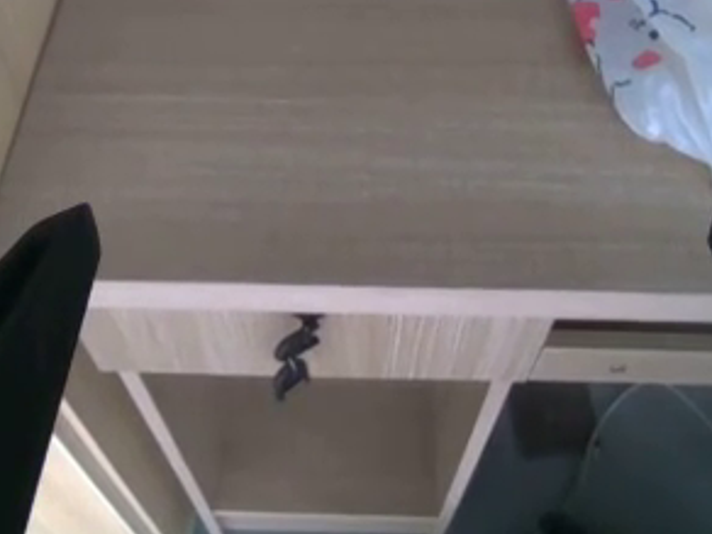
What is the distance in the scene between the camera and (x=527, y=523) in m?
1.070

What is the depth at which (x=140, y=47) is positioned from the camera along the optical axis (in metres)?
0.512

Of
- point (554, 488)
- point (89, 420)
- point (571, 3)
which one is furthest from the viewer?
point (554, 488)

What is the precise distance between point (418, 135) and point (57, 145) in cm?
21.3

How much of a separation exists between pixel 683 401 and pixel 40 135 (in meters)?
0.990

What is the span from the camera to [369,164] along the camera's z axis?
465mm

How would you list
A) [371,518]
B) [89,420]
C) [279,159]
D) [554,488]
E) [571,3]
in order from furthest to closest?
[554,488] → [371,518] → [89,420] → [571,3] → [279,159]

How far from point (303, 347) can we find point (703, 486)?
84.3 cm

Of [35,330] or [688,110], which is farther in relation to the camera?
[688,110]

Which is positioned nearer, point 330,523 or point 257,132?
point 257,132

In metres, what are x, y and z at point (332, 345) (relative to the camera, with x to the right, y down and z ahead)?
(-0.015, 0.049, 0.501)

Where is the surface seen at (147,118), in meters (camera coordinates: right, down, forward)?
(-0.125, -0.089, 0.480)

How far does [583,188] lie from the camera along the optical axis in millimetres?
462

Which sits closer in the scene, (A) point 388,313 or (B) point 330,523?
(A) point 388,313

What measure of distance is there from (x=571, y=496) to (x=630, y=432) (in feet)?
0.425

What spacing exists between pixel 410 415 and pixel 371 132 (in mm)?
609

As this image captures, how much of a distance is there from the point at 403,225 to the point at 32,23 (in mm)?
268

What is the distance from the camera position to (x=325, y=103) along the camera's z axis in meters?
0.491

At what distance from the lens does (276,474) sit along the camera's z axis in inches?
38.42

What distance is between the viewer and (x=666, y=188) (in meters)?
0.464

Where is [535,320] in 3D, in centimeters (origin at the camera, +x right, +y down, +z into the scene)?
(10.7, 3.3, 48.6)

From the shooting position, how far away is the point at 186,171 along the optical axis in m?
0.459

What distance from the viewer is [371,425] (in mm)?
1014
